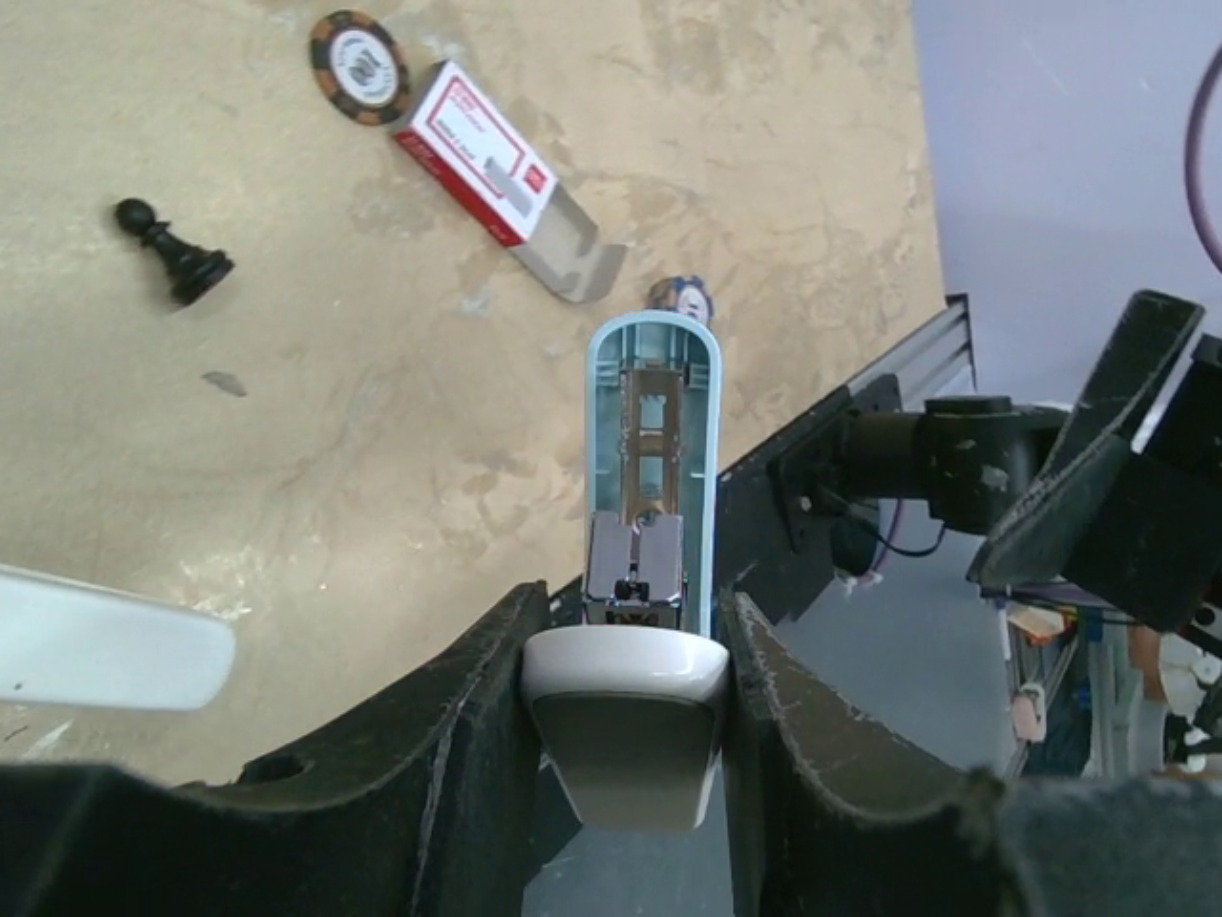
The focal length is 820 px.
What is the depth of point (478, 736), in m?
0.08
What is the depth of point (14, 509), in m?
0.23
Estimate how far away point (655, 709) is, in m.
0.09
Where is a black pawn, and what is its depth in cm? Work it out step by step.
Position in the image: (195, 266)
Edges: (138, 199), (208, 287)
Size in the image = √((208 - 138)² + (287 - 199)²) = 112 px
True size ≈ 3.2 cm
Depth = focal length × true size / size in the image = 820 × 3.2 / 112 = 23.4 cm
